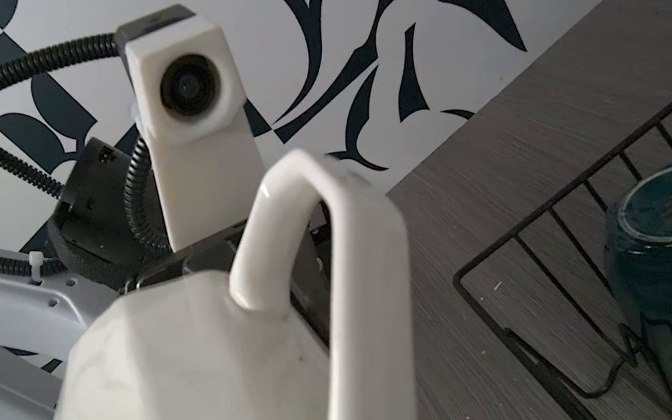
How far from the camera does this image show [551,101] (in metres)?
0.600

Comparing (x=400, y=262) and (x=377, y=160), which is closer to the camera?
(x=400, y=262)

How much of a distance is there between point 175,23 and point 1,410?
1.145 ft

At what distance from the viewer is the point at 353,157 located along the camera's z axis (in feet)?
2.365

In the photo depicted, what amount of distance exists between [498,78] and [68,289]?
65.5 cm

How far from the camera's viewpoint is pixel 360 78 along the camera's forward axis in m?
0.679

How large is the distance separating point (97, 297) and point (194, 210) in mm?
154

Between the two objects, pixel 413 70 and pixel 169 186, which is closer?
pixel 169 186

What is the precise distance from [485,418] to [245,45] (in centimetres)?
48.7

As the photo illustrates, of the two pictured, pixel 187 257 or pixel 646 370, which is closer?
pixel 187 257

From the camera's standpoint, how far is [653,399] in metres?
0.329

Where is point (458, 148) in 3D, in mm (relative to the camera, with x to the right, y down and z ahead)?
(148, -69, 646)

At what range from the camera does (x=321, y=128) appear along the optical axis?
2.261ft

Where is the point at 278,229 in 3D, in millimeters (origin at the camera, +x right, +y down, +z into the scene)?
(-13, 4, 100)

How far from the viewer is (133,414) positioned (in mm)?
70

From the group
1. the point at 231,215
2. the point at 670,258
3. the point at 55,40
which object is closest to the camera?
the point at 231,215

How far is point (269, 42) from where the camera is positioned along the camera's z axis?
621 mm

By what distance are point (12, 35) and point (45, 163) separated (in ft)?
0.481

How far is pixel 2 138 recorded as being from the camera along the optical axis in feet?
1.792

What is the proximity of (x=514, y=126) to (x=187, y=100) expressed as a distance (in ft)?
1.695

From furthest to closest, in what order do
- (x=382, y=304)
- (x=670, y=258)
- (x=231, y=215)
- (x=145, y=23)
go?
(x=670, y=258) > (x=231, y=215) > (x=145, y=23) > (x=382, y=304)

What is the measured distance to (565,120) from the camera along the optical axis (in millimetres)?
564

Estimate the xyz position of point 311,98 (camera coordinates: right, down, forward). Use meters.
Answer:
(-0.042, -0.140, 0.667)
